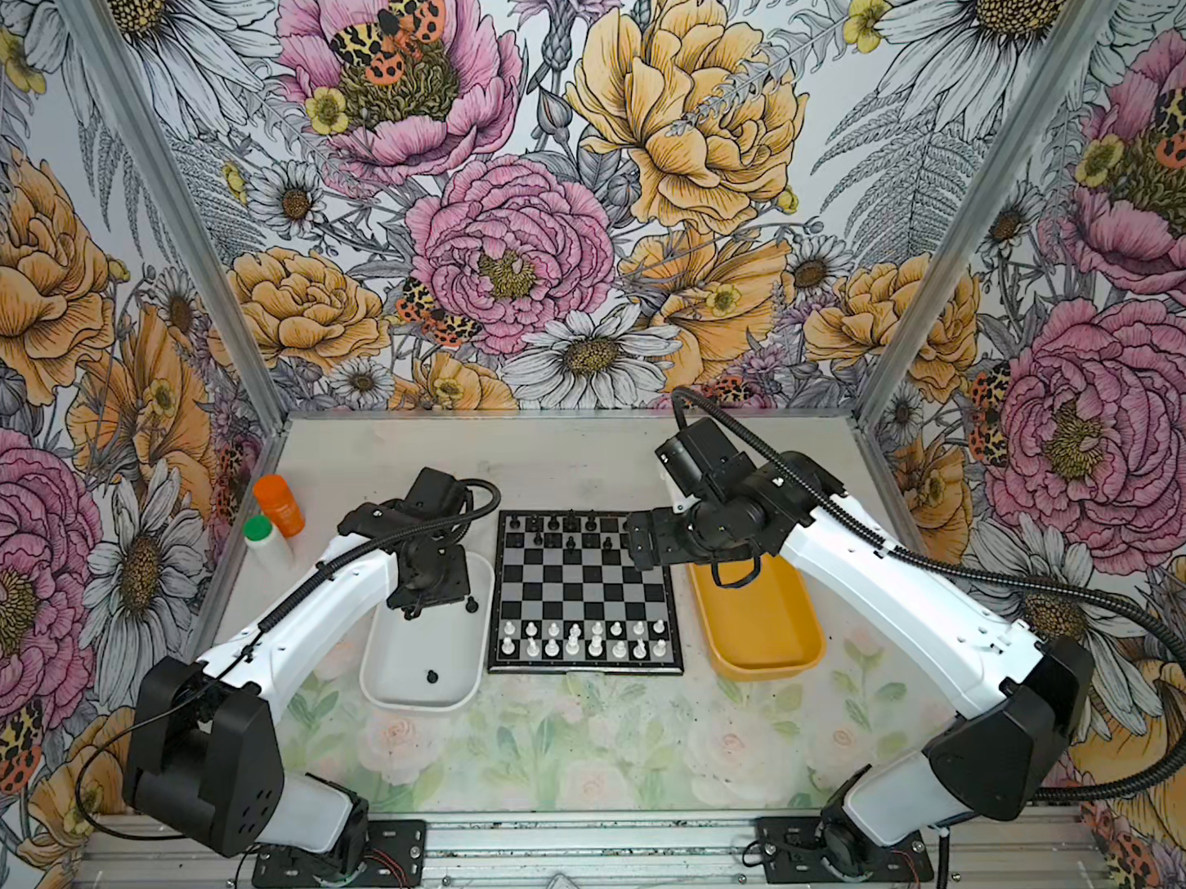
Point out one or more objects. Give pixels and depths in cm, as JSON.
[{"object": "black white chess board", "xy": [570, 591], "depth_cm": 97.0}, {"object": "orange bottle", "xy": [277, 500], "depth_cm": 100.2}]
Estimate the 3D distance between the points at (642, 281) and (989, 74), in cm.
53.0
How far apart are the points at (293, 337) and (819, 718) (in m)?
1.071
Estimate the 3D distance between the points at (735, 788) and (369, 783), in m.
0.476
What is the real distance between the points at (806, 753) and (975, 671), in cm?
47.0
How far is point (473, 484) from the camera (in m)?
0.769
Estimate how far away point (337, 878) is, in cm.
70.5
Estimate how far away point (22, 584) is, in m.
0.671
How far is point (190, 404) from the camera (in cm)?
99.7
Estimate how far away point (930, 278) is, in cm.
104.5
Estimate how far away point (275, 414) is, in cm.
125.8
